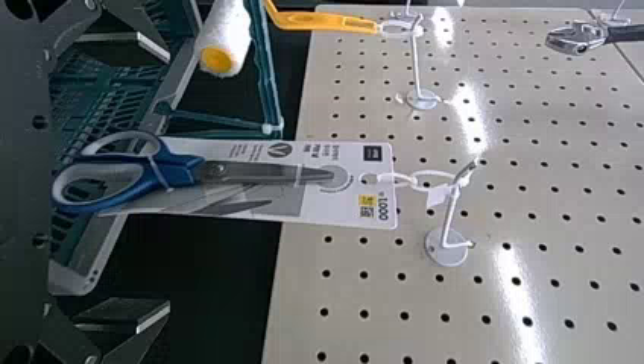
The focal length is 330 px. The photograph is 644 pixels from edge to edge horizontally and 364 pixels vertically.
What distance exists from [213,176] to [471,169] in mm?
152

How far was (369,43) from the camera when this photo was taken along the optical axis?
1.420ft

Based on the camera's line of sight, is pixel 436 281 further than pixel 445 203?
No

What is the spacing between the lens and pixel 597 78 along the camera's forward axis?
38.5 centimetres

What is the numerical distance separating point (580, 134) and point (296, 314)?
12.98 inches

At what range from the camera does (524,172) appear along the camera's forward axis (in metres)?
0.307

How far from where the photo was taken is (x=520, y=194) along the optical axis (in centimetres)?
29.2

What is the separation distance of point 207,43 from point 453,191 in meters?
0.222

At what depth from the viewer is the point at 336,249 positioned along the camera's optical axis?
10.45 inches

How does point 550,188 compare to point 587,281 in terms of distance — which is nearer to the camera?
point 587,281

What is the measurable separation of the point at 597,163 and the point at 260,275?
0.328 metres

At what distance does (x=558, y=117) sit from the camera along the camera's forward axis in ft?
1.142

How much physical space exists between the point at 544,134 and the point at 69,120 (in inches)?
18.04

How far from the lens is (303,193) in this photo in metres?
0.191

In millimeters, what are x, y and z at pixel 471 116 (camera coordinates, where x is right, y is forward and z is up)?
(154, 351, 69)

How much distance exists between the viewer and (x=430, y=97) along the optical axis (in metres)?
0.363

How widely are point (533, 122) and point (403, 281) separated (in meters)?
0.232

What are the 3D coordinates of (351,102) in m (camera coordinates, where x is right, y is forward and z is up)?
(0.027, 0.366, 0.087)

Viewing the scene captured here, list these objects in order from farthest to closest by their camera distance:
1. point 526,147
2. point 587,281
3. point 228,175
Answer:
point 526,147, point 587,281, point 228,175

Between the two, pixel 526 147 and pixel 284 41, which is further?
pixel 284 41

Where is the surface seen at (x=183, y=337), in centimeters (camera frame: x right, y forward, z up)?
(-10.4, 23.7, -11.4)

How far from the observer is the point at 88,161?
0.672 feet

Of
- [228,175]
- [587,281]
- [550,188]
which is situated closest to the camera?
[228,175]
